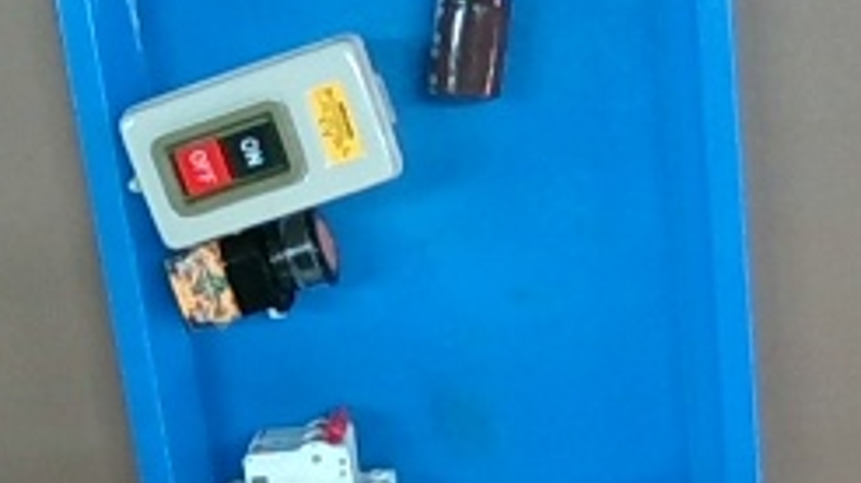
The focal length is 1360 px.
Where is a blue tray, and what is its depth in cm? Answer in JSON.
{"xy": [530, 330], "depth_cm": 59.3}
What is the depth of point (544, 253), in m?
0.58
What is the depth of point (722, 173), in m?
0.54
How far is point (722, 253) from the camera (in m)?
0.55
